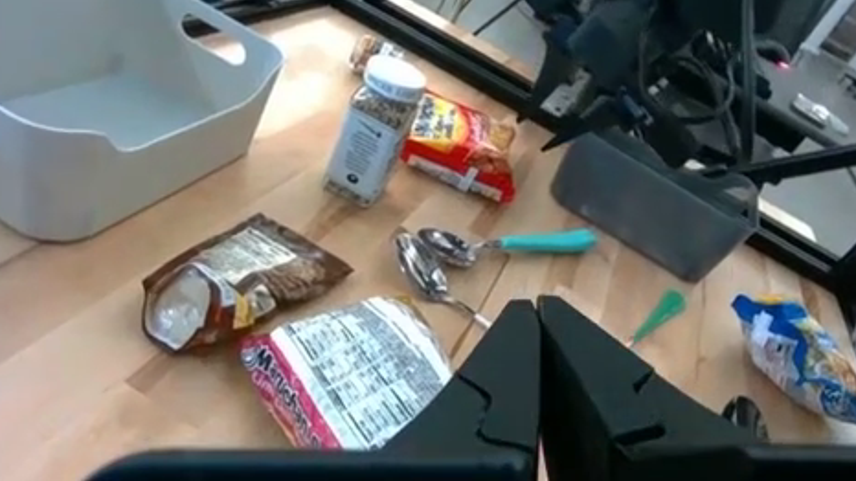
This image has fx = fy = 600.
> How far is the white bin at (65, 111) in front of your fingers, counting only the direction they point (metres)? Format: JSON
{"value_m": 0.308}
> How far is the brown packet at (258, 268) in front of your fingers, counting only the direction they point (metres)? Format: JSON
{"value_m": 0.228}
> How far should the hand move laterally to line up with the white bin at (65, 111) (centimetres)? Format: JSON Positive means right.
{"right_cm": -29.4}
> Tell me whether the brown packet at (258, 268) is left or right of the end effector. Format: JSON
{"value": "left"}
